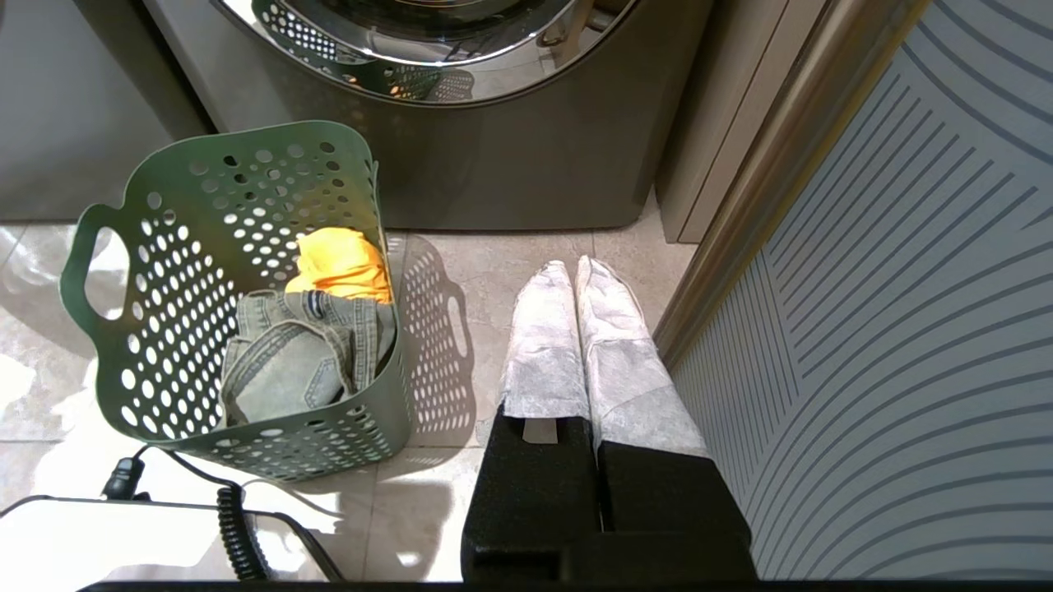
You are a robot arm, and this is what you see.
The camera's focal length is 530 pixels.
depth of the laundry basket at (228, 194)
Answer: 27.5 inches
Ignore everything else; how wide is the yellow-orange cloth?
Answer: 4.8 inches
